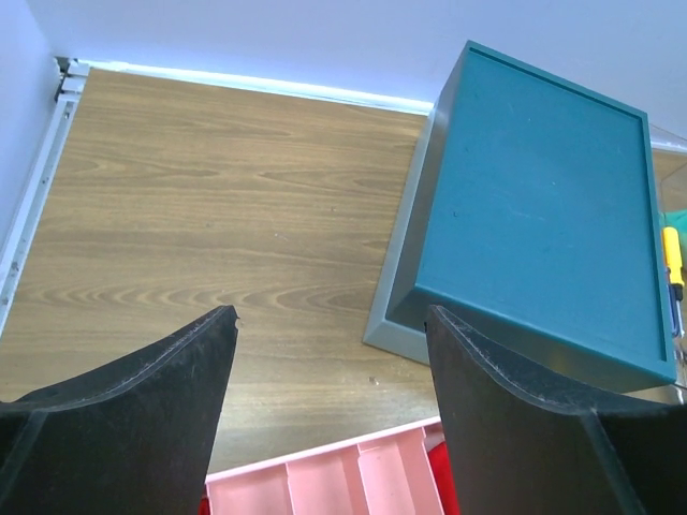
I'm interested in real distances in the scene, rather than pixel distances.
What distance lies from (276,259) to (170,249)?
0.384 feet

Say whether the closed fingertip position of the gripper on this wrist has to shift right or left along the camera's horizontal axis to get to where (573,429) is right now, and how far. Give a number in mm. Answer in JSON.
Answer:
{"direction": "right", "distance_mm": 37}

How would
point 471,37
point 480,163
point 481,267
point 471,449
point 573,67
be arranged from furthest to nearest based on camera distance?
point 573,67 → point 471,37 → point 480,163 → point 481,267 → point 471,449

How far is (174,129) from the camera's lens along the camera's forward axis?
1.752ft

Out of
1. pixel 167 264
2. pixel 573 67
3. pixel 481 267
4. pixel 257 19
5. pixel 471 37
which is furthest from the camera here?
pixel 573 67

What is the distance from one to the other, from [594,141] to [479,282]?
0.24m

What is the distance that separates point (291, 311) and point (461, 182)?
0.730 feet

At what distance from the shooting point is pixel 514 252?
1.178 feet

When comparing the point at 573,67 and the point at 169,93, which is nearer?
the point at 169,93

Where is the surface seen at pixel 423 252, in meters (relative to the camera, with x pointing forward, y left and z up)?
(0.338, -0.062, 0.008)

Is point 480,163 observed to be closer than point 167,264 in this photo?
Yes

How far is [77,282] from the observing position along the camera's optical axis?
1.400ft

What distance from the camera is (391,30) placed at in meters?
0.55

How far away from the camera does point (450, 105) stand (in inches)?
17.23

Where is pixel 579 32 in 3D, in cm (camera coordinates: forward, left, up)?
(56.2, -31.5, 31.1)

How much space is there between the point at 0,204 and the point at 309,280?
33.8cm

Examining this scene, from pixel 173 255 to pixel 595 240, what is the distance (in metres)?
0.43

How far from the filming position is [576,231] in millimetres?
387

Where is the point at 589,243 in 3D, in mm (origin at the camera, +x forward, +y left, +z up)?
(384, -224, 18)

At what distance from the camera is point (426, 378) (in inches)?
18.21

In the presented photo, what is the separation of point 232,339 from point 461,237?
0.830ft

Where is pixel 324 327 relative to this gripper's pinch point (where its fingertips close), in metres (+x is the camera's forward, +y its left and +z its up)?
(0.313, 0.017, -0.053)

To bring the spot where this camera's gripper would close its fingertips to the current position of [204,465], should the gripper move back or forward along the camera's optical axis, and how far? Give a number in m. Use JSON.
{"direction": "back", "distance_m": 0.031}

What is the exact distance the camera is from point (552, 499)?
6.5 centimetres

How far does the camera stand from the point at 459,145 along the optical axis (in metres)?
0.40

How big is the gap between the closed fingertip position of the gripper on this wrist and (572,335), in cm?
26.7
